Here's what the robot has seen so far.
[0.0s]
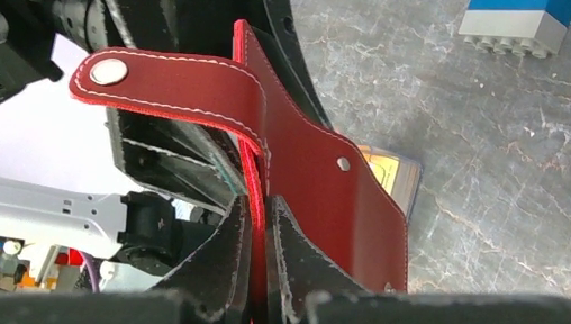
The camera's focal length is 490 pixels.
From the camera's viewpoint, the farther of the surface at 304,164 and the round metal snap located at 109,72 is the surface at 304,164.
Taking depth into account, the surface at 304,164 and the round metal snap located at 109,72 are 0.07 meters apart.
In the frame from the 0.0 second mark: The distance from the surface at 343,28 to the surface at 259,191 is 0.46 meters.
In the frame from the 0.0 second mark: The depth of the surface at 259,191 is 0.13 meters.
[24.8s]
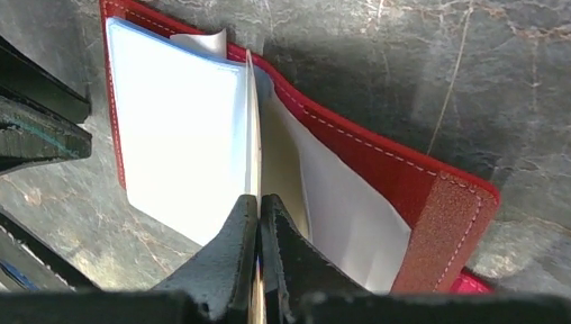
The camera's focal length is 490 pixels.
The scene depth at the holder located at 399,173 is 0.14 meters.
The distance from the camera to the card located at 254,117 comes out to 0.15 meters.
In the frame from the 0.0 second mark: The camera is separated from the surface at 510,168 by 0.35 meters.
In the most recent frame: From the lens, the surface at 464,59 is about 0.12 meters away.
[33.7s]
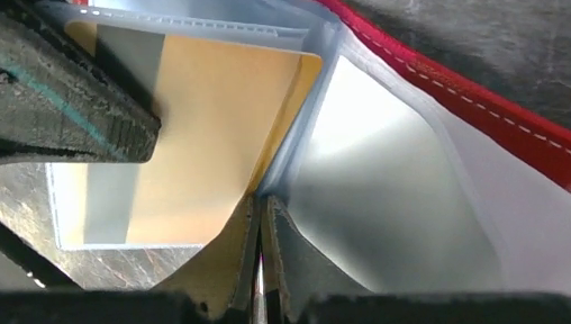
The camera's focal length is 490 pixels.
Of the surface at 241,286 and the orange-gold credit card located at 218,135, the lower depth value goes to the surface at 241,286.
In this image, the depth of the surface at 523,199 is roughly 0.11 meters.
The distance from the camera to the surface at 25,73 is 0.09 meters.
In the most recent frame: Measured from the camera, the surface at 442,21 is 0.10 meters away.
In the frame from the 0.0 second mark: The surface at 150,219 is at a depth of 0.57 meters.
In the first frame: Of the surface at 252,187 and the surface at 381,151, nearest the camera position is the surface at 252,187.
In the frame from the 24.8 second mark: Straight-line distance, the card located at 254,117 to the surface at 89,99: 0.12 meters.
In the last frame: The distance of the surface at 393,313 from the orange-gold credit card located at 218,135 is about 0.09 meters.
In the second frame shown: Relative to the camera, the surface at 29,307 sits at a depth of 0.03 meters.
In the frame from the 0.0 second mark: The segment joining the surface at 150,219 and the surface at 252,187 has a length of 0.47 meters.
